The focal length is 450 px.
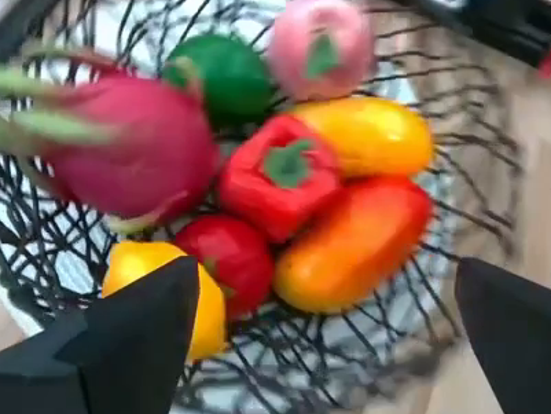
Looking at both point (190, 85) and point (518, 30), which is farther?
point (518, 30)

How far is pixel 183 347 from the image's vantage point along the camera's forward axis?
9.5cm

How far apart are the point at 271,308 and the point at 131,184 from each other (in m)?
0.134

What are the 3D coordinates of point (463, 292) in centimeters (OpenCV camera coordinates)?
(4.3, 1.9, 10.0)

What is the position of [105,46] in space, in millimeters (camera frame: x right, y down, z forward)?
(-151, -143, 396)

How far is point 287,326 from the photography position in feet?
1.052

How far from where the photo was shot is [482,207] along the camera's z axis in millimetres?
391

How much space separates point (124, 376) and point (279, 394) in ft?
0.864

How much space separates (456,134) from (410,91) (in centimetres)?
6.0

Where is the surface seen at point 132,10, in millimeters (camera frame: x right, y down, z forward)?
(-133, -183, 413)

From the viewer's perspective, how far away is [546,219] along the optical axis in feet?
1.297

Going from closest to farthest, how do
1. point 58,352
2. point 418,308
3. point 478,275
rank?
1. point 58,352
2. point 478,275
3. point 418,308

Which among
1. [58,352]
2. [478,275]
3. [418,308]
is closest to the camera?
[58,352]

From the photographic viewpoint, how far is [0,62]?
0.374m

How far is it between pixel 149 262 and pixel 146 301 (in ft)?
0.533

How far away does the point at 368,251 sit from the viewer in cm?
27.3

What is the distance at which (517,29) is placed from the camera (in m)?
0.436

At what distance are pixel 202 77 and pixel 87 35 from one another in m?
0.164

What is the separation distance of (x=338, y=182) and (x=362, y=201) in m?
0.020

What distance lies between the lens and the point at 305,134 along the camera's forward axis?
0.279 meters

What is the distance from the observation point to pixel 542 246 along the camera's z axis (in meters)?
0.385

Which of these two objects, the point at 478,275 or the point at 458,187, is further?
the point at 458,187
